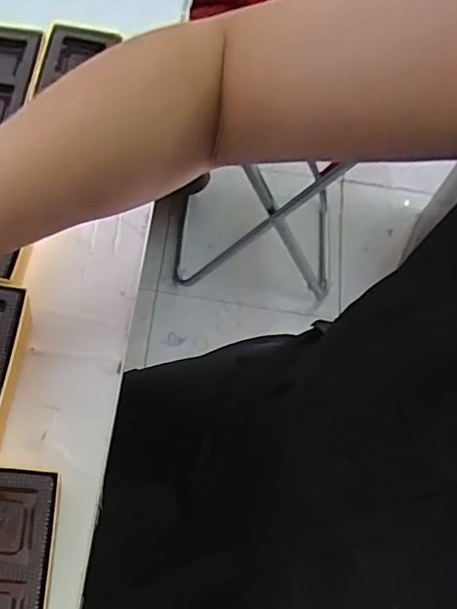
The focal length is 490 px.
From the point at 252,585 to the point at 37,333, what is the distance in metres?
0.28

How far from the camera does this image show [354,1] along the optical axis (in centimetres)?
31.0

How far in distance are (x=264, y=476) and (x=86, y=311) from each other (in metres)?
0.21

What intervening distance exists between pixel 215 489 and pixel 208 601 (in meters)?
0.10

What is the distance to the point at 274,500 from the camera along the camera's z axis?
0.42 m

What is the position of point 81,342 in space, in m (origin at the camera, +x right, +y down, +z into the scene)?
(-0.102, 0.028, 0.335)

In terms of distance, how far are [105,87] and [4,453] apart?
7.92 inches

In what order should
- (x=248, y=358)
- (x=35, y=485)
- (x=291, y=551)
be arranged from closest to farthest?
(x=35, y=485) → (x=291, y=551) → (x=248, y=358)

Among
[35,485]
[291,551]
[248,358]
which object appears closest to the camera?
[35,485]

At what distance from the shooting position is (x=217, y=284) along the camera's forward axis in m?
1.31

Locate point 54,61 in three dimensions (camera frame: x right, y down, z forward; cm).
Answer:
(-14.3, -17.3, 44.4)

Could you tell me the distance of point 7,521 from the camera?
0.742 ft

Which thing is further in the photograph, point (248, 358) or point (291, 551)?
point (248, 358)

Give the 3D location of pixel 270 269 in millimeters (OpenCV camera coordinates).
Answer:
(82, -50, 1351)

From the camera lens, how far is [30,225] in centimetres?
24.6

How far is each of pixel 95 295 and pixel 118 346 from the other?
0.04m

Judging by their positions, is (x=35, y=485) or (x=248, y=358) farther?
(x=248, y=358)

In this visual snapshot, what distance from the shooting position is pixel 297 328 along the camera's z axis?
1.38 m

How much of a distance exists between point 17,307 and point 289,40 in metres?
0.20

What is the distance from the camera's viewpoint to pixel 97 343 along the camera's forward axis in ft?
1.11

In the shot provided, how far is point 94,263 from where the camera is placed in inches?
14.78

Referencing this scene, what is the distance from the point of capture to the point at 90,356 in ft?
1.09
